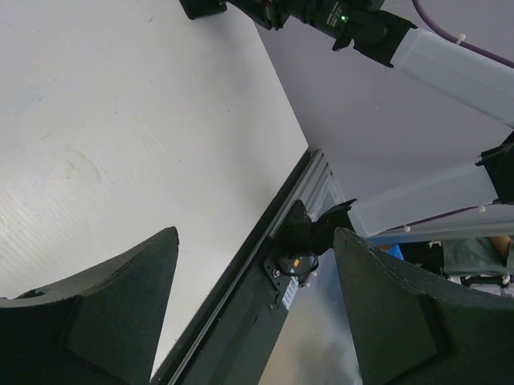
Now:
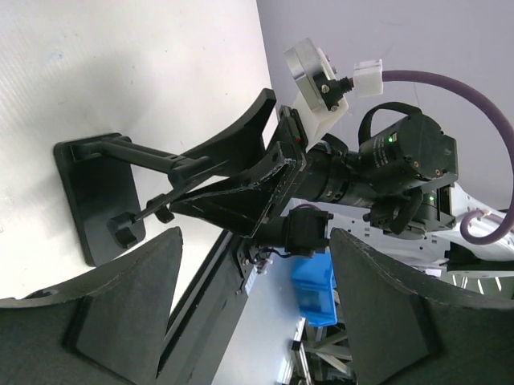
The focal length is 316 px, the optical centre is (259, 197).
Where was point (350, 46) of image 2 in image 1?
hidden
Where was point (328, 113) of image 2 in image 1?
moved
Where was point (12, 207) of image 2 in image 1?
[2, 227]
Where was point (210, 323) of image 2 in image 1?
[239, 338]
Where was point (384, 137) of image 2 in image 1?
moved
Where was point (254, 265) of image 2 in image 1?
[293, 278]
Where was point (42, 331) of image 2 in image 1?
on the gripper
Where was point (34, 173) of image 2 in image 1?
[22, 198]
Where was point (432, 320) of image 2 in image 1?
on the gripper
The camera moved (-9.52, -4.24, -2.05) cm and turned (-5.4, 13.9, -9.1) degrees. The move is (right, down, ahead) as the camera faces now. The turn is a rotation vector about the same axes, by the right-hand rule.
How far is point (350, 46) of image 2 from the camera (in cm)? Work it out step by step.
In image 1: hidden, so can't triangulate
Depth by eye ≈ 65.6 cm
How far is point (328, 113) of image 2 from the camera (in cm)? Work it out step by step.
In image 1: it moved, so can't triangulate
Depth by eye ≈ 20.6 cm
